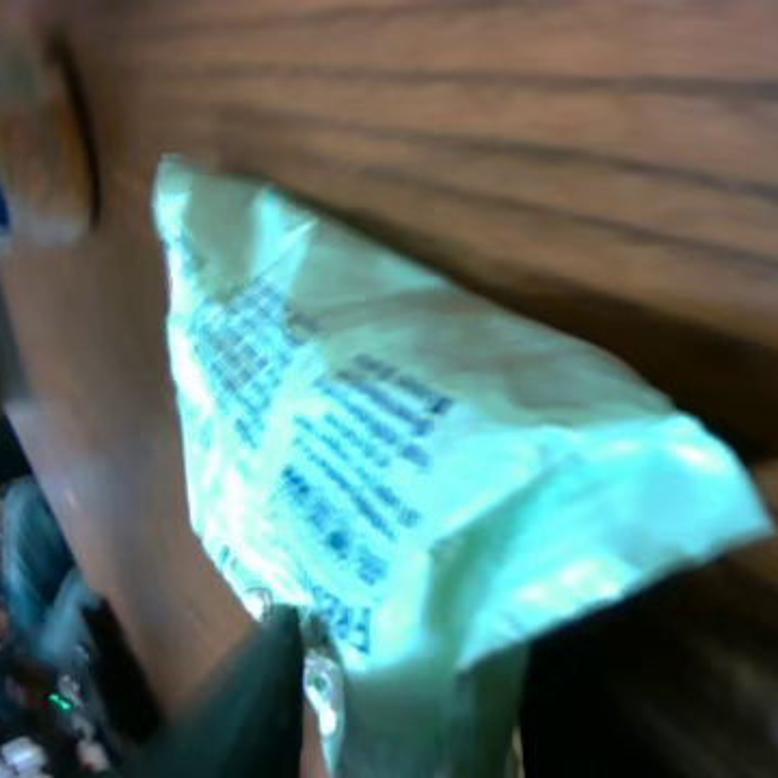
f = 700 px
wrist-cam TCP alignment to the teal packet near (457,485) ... Right by 0.00 metres / up by 0.04 metres
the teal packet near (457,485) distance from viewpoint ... 0.07 metres
